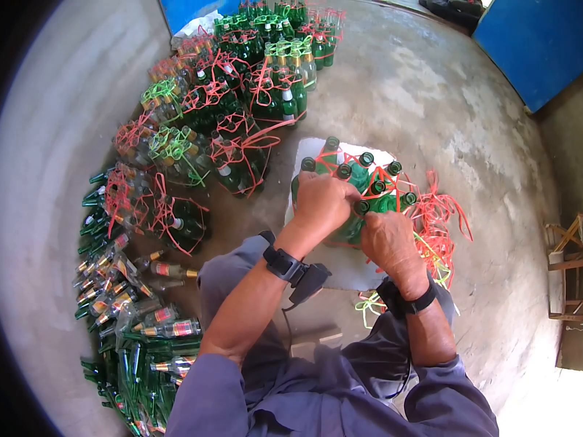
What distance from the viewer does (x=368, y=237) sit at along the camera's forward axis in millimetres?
324

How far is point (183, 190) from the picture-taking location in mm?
951

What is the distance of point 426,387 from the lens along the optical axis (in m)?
0.223

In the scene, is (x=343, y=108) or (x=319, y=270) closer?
(x=319, y=270)

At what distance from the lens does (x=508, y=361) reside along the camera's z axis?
0.645 m

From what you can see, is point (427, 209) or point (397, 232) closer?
point (397, 232)

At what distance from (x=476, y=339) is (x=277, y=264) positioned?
3.724 ft

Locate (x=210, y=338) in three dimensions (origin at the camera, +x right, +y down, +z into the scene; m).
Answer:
(-0.121, 0.166, 0.272)

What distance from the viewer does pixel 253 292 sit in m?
0.295

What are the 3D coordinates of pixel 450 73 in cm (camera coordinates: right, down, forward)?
(110.2, -108.9, 107.3)

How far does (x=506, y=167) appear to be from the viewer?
3.037ft

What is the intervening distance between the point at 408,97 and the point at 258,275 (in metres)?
1.260

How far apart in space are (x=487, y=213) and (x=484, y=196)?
9.6 cm

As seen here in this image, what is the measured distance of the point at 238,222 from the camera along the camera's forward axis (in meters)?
0.883

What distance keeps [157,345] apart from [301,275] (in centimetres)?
80.1

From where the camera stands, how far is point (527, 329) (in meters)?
0.667

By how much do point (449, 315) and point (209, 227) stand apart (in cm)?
85.7

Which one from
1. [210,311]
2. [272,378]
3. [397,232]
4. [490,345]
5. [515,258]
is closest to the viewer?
[397,232]

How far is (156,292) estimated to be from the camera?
2.646 feet

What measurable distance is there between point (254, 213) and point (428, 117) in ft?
3.426

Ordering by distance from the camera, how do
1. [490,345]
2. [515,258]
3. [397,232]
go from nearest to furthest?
[397,232]
[490,345]
[515,258]

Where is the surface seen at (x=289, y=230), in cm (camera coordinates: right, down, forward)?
(-0.3, 1.8, 34.1)

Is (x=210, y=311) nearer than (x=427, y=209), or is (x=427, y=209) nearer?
(x=210, y=311)
